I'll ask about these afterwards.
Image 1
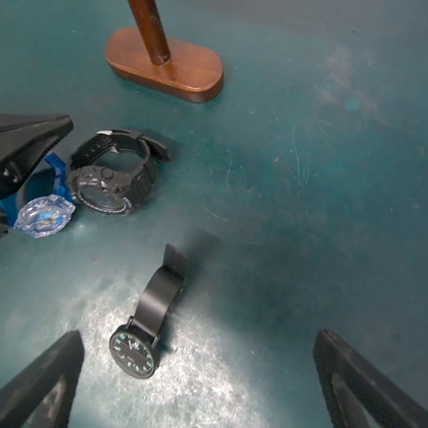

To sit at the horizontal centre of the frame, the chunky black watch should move right.
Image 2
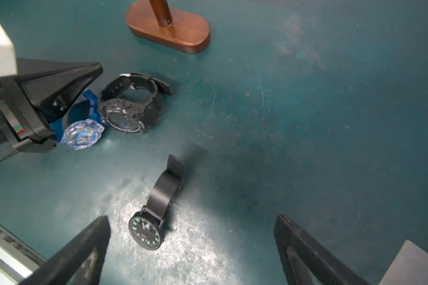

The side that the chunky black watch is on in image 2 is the left.
